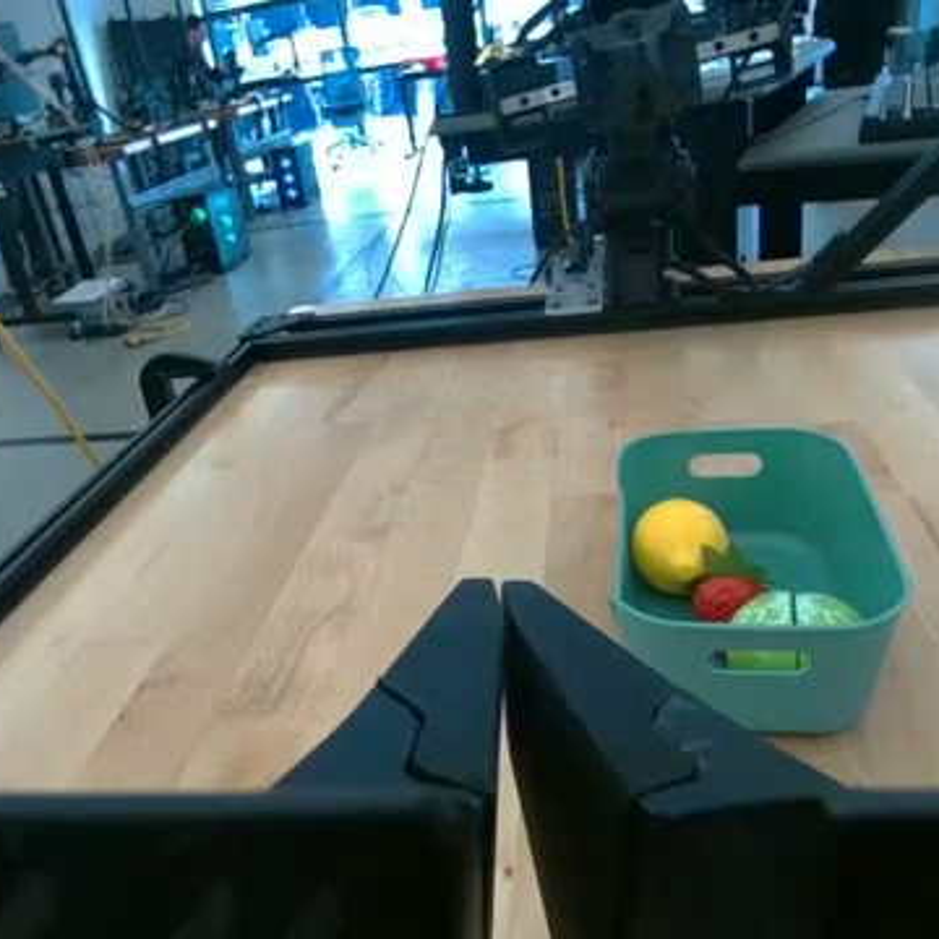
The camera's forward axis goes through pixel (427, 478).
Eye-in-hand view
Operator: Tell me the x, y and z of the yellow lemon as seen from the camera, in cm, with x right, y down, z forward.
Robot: (11.0, 2.3, 37.0)
